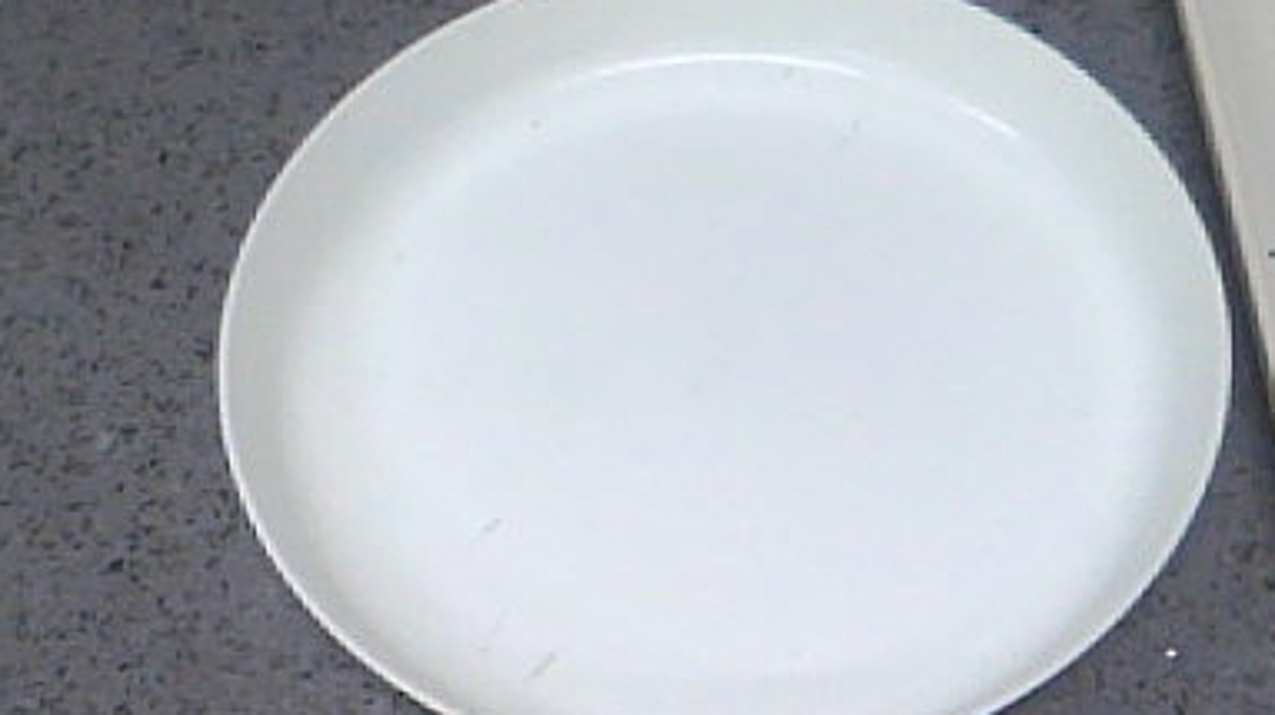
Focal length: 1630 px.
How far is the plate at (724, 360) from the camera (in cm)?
29.5
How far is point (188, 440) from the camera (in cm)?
31.9
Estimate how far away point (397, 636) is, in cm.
28.4
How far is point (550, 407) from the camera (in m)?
0.316
